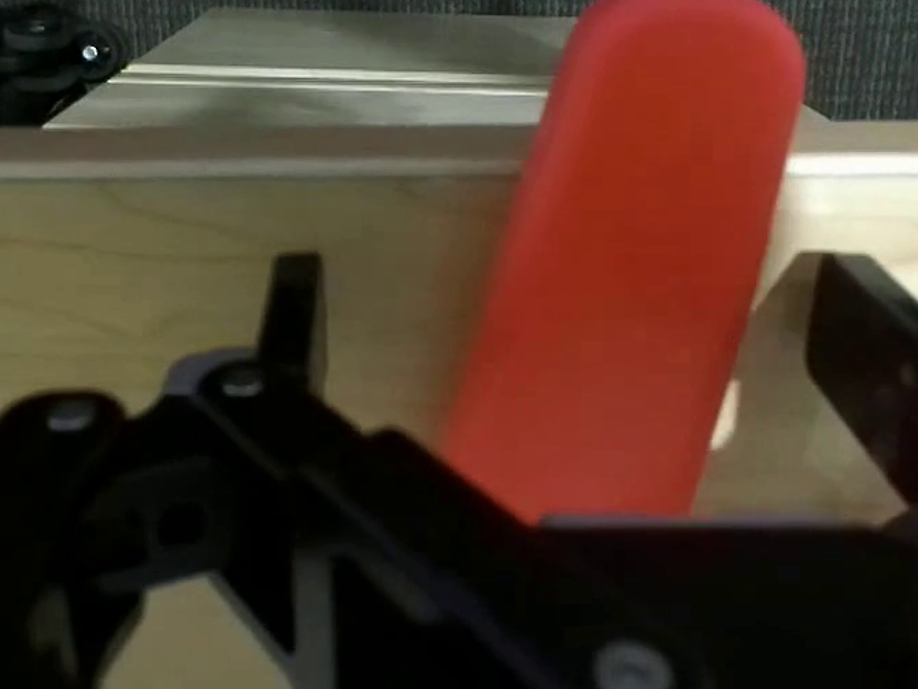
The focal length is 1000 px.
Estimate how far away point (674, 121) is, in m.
0.14
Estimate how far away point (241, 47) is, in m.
0.68
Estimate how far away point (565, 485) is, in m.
0.16
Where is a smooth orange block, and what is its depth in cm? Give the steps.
Pixel: (630, 255)
Endpoints: (508, 218), (754, 290)
Size in pixels = sqrt((754 - 508)**2 + (290 - 218)**2) = 256 px
Physical size ~ 3.9 cm
Depth = focal length * physical size / size in pixels = 1000 * 3.9 / 256 = 15.2 cm
